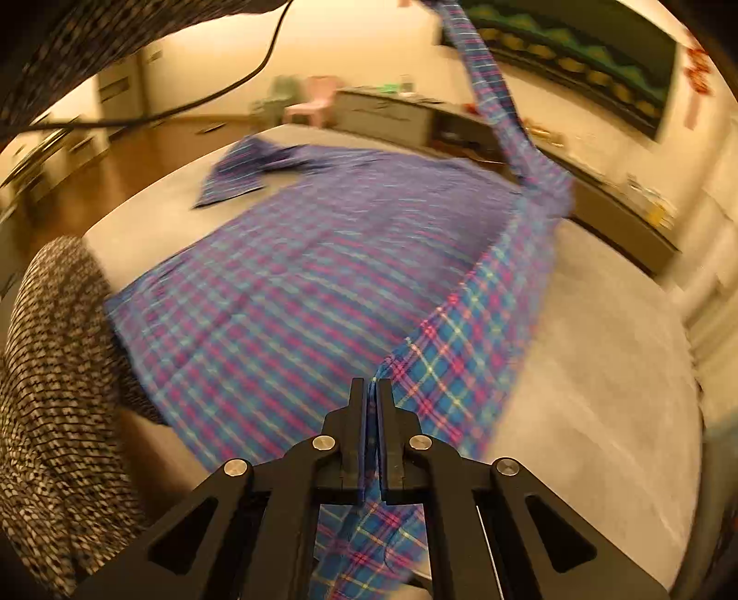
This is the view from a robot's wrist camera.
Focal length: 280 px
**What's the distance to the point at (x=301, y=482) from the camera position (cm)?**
The point at (x=301, y=482) sits about 6.3cm away.

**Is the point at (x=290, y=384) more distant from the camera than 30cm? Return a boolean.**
false

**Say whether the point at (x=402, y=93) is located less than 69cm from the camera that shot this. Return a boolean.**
false

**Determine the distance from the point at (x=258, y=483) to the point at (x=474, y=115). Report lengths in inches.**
Straight line: 76.0in.

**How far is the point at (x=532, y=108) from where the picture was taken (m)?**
The depth is 1.252m.

